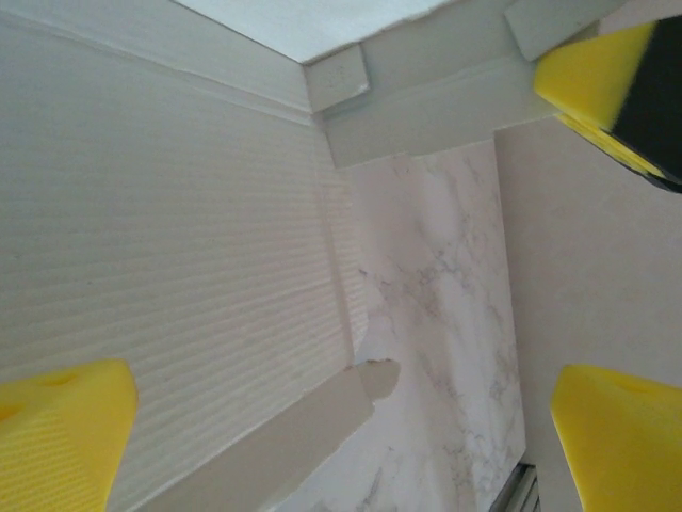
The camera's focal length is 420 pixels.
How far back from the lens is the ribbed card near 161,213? 13.2cm
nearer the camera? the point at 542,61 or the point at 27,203 the point at 27,203
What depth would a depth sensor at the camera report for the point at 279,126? 19.0cm
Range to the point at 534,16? 16.2cm
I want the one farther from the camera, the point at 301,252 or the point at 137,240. the point at 301,252
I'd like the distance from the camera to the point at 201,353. 13.8cm
